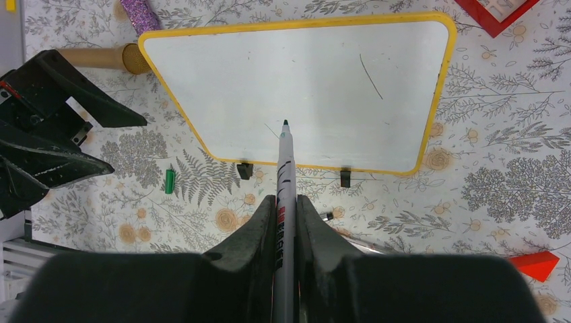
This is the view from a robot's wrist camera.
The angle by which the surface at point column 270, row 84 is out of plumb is 40 deg.
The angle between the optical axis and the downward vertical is 18 deg.
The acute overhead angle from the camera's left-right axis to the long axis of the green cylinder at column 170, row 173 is 86 deg.
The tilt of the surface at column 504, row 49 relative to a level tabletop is 0 deg.
